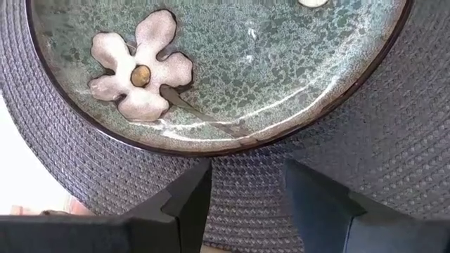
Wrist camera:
Operator: Quick check: fingertips to the green floral plate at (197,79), along the approach axis, how far (m)?
Robot: 0.040 m
Operator: Teleop check: in the wrist view, should I jog up or down to line up with the green floral plate, and how far (m)?
Robot: 0.037 m up
Operator: Which direction and how far sideways to align the fingertips with the green floral plate (m)?
Robot: 0.027 m to the left
